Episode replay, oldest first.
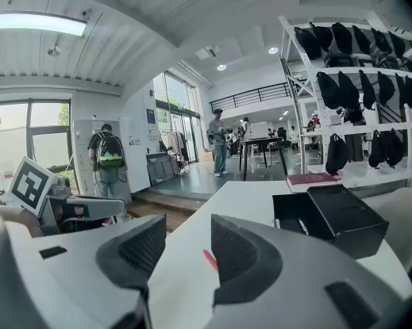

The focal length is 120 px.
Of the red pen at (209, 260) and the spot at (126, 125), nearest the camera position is the red pen at (209, 260).
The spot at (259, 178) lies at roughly 2.2 m from the camera.
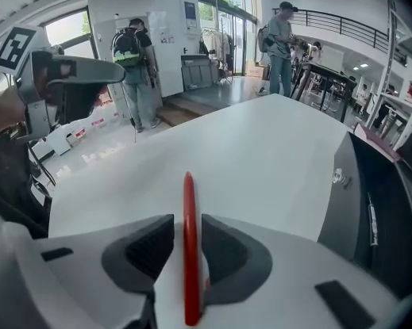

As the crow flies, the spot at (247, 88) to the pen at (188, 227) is 3.2 m.
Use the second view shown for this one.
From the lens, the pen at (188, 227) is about 0.1 m away.
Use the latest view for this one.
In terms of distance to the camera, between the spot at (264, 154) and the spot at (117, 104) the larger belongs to the spot at (117, 104).
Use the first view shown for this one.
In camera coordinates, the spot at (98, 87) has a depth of 1.6 m.
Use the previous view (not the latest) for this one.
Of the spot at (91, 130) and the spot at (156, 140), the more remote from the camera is the spot at (156, 140).
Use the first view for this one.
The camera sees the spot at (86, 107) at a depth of 1.6 m.
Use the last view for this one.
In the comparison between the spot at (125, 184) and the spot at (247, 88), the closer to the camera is the spot at (125, 184).
